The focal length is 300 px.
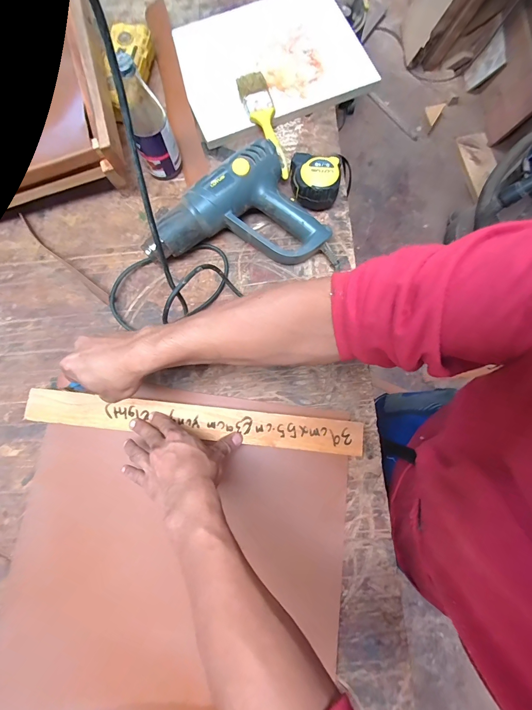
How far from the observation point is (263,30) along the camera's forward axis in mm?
575

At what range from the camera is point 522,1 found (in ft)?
4.344

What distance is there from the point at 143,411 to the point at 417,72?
7.294 ft

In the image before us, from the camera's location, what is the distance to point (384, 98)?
5.129 feet

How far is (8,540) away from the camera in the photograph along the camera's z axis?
43.7 centimetres

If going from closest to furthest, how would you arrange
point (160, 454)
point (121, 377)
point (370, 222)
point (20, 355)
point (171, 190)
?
point (121, 377) → point (160, 454) → point (20, 355) → point (171, 190) → point (370, 222)

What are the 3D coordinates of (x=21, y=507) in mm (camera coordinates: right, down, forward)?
(-363, 228, 448)

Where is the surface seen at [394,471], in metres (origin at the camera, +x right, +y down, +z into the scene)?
(0.233, 0.211, 0.544)

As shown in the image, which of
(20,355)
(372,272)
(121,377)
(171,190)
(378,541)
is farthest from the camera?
(171,190)

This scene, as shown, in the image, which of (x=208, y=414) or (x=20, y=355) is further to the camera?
(x=20, y=355)

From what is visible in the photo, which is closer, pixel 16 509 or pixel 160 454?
pixel 160 454

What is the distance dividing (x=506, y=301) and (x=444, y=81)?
215.0 centimetres

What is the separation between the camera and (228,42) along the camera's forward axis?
589mm

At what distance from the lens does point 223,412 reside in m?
0.437

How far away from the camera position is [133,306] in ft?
1.644

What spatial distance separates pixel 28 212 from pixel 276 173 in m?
0.438

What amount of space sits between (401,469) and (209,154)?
0.657 metres

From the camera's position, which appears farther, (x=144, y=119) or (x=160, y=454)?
(x=144, y=119)

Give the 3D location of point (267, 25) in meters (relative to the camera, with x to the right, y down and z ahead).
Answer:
(0.002, -0.631, 0.576)

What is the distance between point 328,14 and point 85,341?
75.6 centimetres

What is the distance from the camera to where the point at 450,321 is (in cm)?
20.2

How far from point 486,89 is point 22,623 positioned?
2.462m

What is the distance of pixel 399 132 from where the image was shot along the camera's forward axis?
5.198 feet
